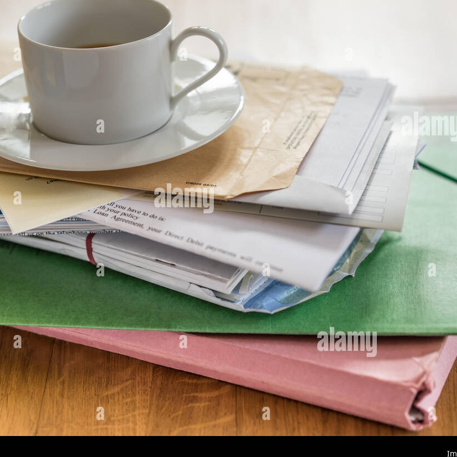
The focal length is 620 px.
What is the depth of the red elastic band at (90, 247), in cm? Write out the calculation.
Edge pixels: (91, 232), (92, 264)
Real size: about 2.7 cm
Size in the image = sqrt((92 - 91)^2 + (264 - 232)^2) = 32 px
Depth = focal length * real size / size in the image = 620 * 2.7 / 32 = 52.3 cm
